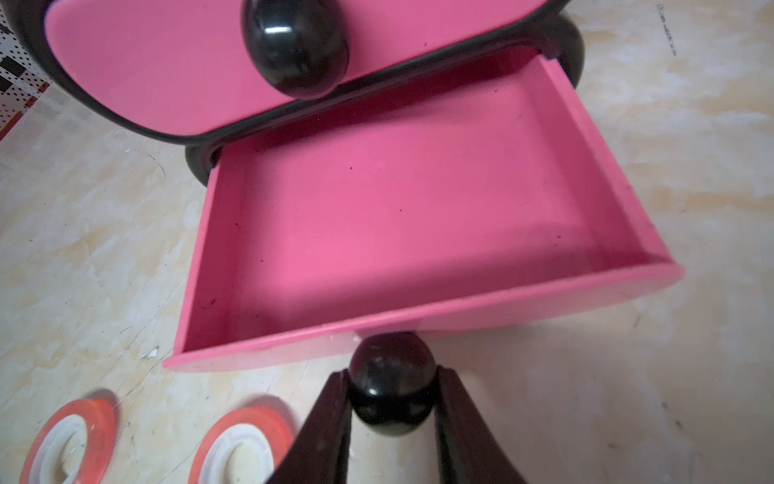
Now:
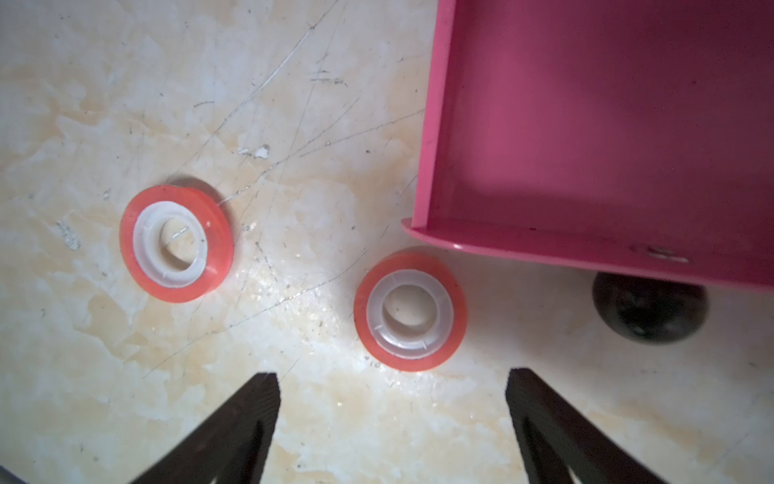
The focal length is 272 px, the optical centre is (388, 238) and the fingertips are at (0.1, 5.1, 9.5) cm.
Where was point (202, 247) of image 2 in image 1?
[81, 454]
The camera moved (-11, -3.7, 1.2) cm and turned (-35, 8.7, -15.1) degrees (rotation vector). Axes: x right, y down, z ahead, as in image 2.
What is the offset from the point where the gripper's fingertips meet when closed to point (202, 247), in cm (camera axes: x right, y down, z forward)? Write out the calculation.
Same point in image 1: (81, 454)
Lens distortion: small
Corrected for the turn = (81, 454) rotated by (35, -8.7, 15.1) degrees = (14, 188)
Disparity in x = 14 - 202 = -188 px
Pixels from centre = 14 - 388 = -374 px
Depth = (focal length × move right - pixels from centre × move ahead) / disparity = (272 × (-11) - (-374) × 1.2) / (-188) = (-2992 - (-448.8)) / (-188) = -2543.2 / (-188) = 13.5 cm
Right of the camera = (x - centre x) × depth / focal length = (202 - 388) × 13.5 / 272 = -9.2 cm
Down from the camera = (y - centre y) × depth / focal length = (247 - 238) × 13.5 / 272 = 0.4 cm
Offset = (right, down, depth) - fingertips = (-9.2, 0.4, 13.5) - (0.1, 5.1, 9.5) = (-9.3, -4.7, 4.0) cm
Would the fingertips close on that exact spot? no
